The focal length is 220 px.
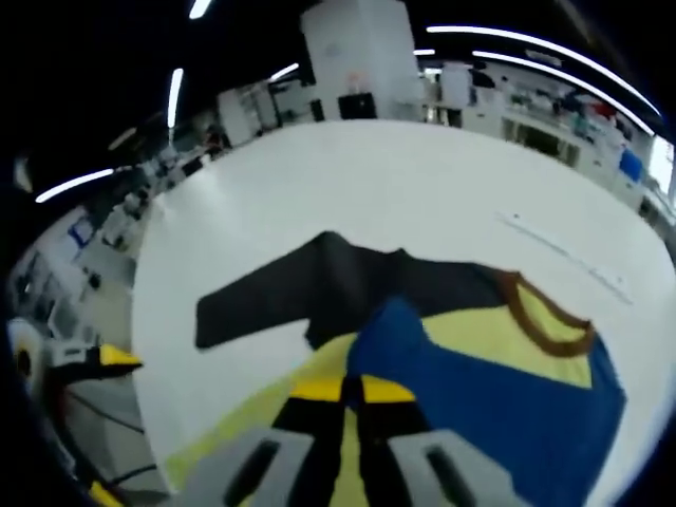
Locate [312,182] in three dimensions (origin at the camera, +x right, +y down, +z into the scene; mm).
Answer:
(-77, -201, 459)

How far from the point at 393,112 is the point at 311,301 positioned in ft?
8.12

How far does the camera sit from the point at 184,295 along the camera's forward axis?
285 mm

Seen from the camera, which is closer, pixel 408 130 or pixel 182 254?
pixel 182 254

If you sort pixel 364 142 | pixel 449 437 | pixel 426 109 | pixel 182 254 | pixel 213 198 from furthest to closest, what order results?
pixel 426 109
pixel 364 142
pixel 213 198
pixel 182 254
pixel 449 437

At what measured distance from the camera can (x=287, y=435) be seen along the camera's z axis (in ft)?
0.19

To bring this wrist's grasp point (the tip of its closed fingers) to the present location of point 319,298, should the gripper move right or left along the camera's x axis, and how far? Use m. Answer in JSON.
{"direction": "left", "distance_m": 0.040}

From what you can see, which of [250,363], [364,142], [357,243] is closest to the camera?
[250,363]

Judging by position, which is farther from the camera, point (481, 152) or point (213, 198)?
point (213, 198)

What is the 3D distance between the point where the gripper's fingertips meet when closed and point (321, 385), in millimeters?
40

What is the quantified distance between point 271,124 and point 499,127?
523.6 centimetres

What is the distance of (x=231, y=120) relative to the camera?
3.98 metres

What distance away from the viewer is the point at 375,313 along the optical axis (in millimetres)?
194

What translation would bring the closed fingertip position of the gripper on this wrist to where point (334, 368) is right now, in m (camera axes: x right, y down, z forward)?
(-0.022, 0.025, 0.048)

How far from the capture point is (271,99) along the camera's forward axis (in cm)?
405.5

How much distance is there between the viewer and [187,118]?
10.200 ft

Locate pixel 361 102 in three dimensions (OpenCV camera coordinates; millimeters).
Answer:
(149, -1703, 1740)

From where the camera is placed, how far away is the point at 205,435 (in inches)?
5.51

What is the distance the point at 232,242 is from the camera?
13.91 inches

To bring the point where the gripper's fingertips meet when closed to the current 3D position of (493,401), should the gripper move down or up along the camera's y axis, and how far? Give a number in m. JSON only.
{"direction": "down", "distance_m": 0.046}

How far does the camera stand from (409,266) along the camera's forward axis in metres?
0.24

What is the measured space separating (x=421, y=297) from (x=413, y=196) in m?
0.21

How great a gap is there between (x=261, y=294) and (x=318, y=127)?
3.843ft

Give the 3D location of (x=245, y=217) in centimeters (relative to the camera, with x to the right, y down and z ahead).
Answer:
(-20.7, -11.4, 41.1)

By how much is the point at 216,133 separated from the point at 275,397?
5700mm

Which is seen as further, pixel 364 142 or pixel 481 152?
pixel 364 142

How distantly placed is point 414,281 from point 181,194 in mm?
1071
